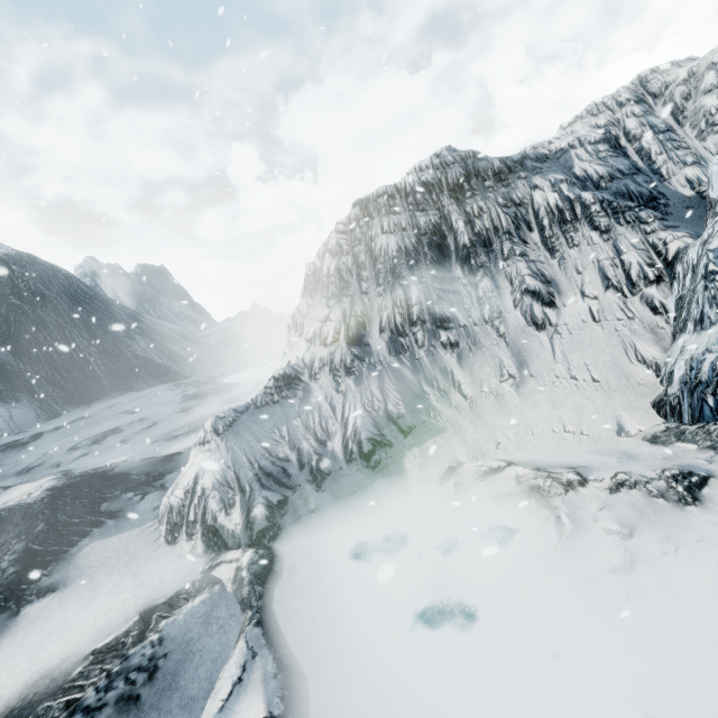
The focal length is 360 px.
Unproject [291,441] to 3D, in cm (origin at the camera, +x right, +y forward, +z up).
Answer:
(-103, 546, -126)

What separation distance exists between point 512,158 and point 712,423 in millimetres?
7428

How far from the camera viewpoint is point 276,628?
3.07 meters

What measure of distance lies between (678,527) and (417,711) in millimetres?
2517

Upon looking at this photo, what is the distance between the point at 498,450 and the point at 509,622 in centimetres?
226

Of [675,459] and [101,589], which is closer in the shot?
[675,459]

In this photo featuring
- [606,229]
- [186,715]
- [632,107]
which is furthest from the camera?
[632,107]

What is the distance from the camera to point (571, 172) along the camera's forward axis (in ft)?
26.9

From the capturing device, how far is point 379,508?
4434 millimetres

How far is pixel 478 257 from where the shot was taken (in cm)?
723

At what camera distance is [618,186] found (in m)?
7.40

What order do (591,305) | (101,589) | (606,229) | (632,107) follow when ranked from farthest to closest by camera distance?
(632,107), (606,229), (591,305), (101,589)

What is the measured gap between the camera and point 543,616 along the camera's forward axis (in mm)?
2750

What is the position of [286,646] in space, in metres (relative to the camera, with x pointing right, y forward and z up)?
(-0.59, 2.91, -2.33)

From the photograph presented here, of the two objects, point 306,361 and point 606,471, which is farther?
point 306,361

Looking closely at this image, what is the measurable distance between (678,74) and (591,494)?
1122 centimetres

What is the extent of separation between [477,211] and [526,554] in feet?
22.1

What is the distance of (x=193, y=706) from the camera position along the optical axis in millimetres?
2520

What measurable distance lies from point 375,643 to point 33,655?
11.3 ft

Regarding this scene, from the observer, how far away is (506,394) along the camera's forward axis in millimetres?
5586

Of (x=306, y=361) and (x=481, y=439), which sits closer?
(x=481, y=439)

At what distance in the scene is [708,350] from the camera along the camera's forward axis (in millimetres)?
4297

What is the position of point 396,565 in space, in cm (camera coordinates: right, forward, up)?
(38, 364, -210)
